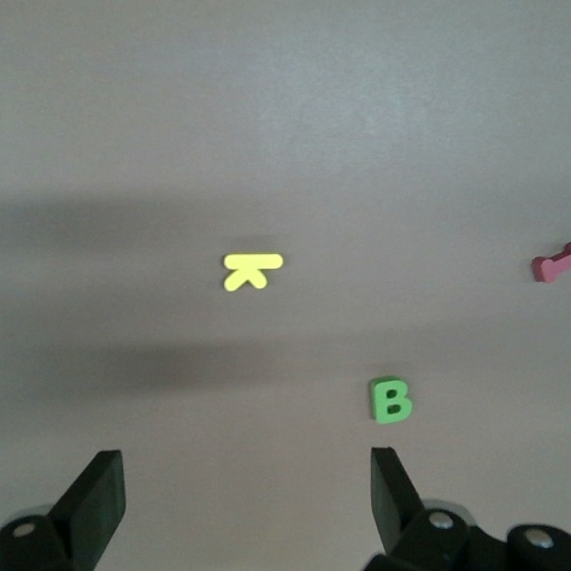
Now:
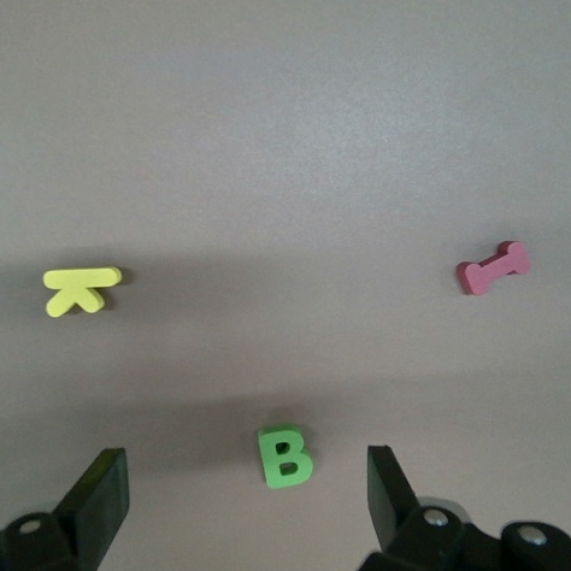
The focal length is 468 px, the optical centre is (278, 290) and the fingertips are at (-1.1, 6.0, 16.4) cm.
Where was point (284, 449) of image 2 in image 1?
[392, 395]
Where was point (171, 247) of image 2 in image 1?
[320, 238]
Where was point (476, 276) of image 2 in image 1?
[549, 268]
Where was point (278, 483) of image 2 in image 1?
[385, 420]
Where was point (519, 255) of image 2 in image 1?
out of view
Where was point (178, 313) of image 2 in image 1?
[321, 289]
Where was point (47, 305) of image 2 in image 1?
[225, 281]
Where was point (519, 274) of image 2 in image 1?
out of view
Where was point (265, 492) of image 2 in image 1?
[375, 426]
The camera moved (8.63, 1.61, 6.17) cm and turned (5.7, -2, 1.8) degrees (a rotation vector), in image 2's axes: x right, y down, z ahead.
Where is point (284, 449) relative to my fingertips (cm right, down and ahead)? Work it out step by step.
Match in image 1: (392, 395)
Lens distortion: small
Without the rotation = (392, 395) rotated by (-5.7, 2, -1.8) degrees = (417, 442)
Shift in x = 417 - 284 = 133 px
Pixels from centre = 417 - 278 = 139 px
Depth = (focal length * move right - pixels from centre * move ahead) / shift = (468 * 8.63 - 139 * 6.17) / 133 = (4038.84 - 857.63) / 133 = 3181.21 / 133 = 23.9 cm
Right of the camera = (x - centre x) * depth / focal length = (284 - 278) * 23.9 / 468 = 0.3 cm
Down from the camera = (y - centre y) * depth / focal length = (449 - 290) * 23.9 / 468 = 8.1 cm
From the fingertips = (right, down, depth) - fingertips = (0.3, 8.1, 23.9) - (-1.1, 6.0, 16.4) = (1.4, 2.1, 7.5) cm
If I closed now, would that point be between the fingertips? no
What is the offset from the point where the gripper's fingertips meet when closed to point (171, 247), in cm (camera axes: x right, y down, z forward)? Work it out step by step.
Match in image 1: (320, 238)
Lens distortion: small
Without the rotation = (320, 238) rotated by (-5.7, 2, -1.8) degrees = (335, 283)
Shift in x = 335 - 171 = 164 px
Pixels from centre = 335 - 278 = 57 px
Depth = (focal length * move right - pixels from centre * move ahead) / shift = (468 * 8.63 - 57 * 6.17) / 164 = (4038.84 - 351.69) / 164 = 3687.15 / 164 = 22.5 cm
Right of the camera = (x - centre x) * depth / focal length = (171 - 278) * 22.5 / 468 = -5.1 cm
Down from the camera = (y - centre y) * depth / focal length = (247 - 290) * 22.5 / 468 = -2.1 cm
From the fingertips = (right, down, depth) - fingertips = (-5.1, -2.1, 22.5) - (-1.1, 6.0, 16.4) = (-4.0, -8.1, 6.1) cm
If I closed now, would that point be between the fingertips? no
